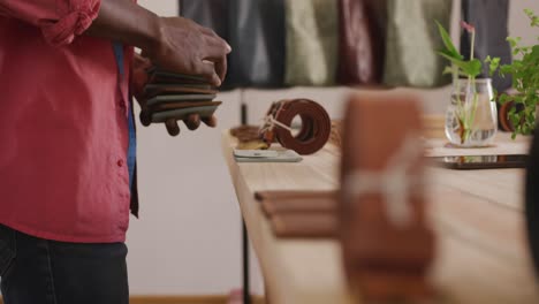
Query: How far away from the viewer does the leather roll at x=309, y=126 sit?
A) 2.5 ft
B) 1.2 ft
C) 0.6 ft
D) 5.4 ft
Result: D
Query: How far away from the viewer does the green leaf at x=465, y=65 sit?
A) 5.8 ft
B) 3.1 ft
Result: A
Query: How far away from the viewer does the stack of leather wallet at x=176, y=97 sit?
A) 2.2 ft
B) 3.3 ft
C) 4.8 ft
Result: C
